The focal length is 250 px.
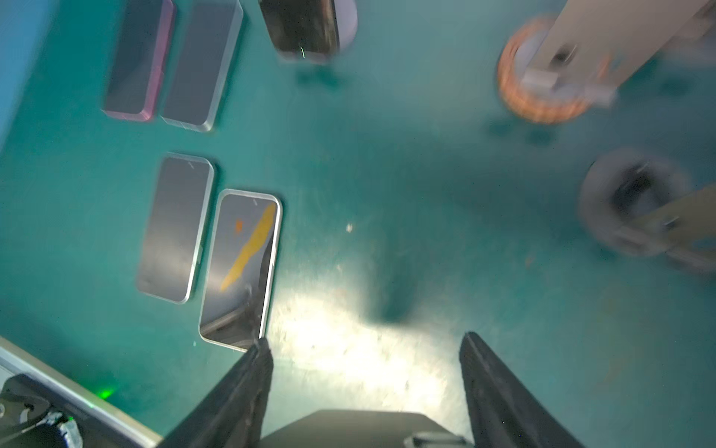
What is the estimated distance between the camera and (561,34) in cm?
17.5

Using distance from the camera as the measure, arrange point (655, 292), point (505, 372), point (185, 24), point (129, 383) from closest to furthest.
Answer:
point (505, 372) → point (655, 292) → point (129, 383) → point (185, 24)

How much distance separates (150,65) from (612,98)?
49.3 centimetres

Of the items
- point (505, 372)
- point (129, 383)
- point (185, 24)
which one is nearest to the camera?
point (505, 372)

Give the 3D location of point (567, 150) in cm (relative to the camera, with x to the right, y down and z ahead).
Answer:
(18.7, -4.7, 22.8)

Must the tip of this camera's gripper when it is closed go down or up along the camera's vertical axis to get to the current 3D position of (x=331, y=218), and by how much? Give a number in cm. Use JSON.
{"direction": "up", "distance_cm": 3.9}

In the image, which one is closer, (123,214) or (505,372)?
(505,372)

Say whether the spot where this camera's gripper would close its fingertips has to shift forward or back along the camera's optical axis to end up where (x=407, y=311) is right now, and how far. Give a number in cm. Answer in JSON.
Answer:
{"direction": "forward", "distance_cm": 14.4}

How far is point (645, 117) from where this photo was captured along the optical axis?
220mm

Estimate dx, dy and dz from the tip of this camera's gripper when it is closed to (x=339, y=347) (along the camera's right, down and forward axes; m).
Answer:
(-0.020, 0.078, 0.150)

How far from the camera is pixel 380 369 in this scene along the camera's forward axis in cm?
23.7

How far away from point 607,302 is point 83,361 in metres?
0.539

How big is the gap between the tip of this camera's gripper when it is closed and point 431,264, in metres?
0.160

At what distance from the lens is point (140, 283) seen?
0.282m

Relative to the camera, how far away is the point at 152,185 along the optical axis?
0.969ft

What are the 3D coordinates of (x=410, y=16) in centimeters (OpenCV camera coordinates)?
(5.2, -18.5, 26.3)

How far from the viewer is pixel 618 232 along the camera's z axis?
0.216 metres

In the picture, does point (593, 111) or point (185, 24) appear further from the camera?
point (185, 24)

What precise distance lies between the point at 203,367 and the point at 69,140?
12.53 inches

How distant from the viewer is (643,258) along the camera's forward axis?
8.32 inches

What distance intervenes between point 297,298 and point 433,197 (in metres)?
0.165

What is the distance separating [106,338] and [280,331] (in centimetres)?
21.3

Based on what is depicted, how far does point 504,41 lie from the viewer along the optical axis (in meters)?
0.245

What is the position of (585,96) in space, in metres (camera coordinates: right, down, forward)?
(0.181, -0.082, 0.202)

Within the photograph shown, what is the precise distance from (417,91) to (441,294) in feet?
0.615

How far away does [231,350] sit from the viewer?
0.863 ft

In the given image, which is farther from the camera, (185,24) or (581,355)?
(185,24)
